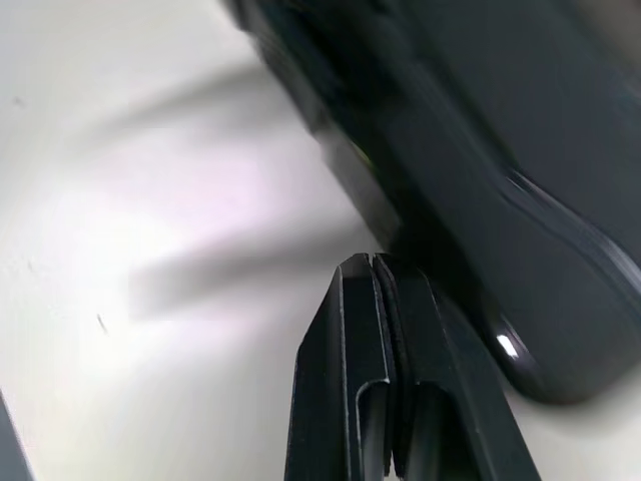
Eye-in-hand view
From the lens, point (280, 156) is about 11 centimeters away.
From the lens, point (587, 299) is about 7 centimeters away.
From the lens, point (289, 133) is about 11 centimeters away.
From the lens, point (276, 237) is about 11 centimeters away.
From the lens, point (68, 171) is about 11 centimeters away.
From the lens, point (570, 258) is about 7 centimeters away.
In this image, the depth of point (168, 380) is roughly 10 centimeters.
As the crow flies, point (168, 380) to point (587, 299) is 10 centimeters.
